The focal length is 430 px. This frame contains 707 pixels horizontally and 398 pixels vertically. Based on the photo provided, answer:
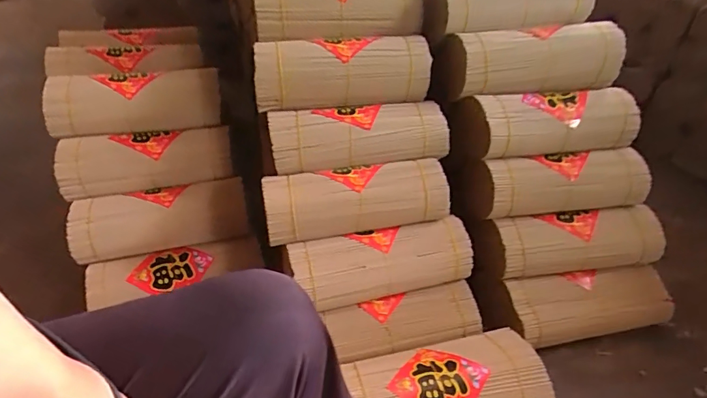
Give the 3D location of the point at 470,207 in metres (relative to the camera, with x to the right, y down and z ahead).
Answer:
(0.221, 0.017, 0.816)

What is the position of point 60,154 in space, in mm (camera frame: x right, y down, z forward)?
(-560, -85, 826)

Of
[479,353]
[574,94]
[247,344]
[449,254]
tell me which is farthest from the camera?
[574,94]

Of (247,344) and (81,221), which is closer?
(247,344)

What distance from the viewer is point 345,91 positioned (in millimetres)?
813

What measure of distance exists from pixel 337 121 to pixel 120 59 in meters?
0.535

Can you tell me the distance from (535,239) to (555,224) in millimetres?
52

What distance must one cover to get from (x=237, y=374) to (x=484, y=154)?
2.125ft

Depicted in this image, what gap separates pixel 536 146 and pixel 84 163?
2.870ft

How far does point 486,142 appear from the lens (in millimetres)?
805

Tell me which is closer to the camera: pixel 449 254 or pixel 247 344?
pixel 247 344

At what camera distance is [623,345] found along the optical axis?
0.829 metres

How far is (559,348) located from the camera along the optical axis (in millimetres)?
811

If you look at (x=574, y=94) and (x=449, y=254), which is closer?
(x=449, y=254)

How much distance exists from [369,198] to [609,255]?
477 mm

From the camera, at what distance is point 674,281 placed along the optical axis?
1046mm

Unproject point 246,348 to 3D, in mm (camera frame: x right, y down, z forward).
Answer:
(-73, 101, 292)

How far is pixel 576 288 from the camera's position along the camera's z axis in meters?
0.813

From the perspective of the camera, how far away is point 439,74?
825 millimetres

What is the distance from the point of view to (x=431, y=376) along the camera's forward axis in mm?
641

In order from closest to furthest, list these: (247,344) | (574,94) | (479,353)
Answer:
(247,344) → (479,353) → (574,94)

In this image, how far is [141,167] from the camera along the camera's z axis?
850 mm

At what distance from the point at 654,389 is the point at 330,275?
60.4cm
